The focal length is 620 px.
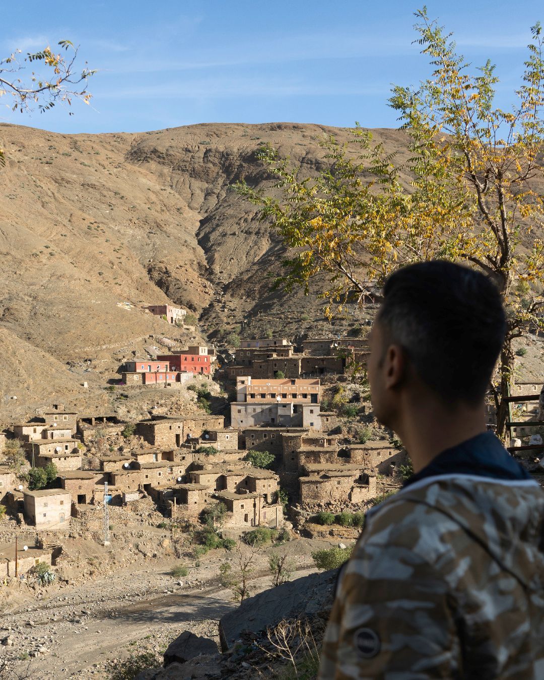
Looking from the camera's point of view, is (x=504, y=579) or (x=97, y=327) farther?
(x=97, y=327)

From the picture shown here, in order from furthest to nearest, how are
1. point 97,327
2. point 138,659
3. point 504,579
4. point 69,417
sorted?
point 97,327 → point 69,417 → point 138,659 → point 504,579

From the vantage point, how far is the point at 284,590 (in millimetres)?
9289

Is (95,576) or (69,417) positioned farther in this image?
(69,417)

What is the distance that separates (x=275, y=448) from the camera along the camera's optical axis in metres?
31.0

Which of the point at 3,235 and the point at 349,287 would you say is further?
the point at 3,235

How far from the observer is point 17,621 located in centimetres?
1684

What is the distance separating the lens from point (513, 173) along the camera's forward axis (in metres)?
8.38

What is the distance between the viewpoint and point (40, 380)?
35375 millimetres

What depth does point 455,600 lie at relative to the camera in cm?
104

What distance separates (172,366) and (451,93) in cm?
3472

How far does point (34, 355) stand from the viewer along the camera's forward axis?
37.3 metres

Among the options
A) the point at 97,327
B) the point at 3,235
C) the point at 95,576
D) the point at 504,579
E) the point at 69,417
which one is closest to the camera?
the point at 504,579

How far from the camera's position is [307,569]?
68.6 feet

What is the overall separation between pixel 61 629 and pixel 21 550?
463 cm

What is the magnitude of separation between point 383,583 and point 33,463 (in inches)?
1090

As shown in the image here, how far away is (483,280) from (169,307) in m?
55.8

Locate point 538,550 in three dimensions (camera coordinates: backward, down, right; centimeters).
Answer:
(-115, 39, 50)

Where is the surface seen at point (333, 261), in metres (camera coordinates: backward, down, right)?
(-8.22, -1.04, 0.81)

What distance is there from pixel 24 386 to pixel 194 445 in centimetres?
1101

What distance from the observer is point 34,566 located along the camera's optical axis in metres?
19.7

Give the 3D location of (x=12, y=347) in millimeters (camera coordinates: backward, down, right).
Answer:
(-36688, 462, -15371)

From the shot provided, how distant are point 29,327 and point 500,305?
47700 mm
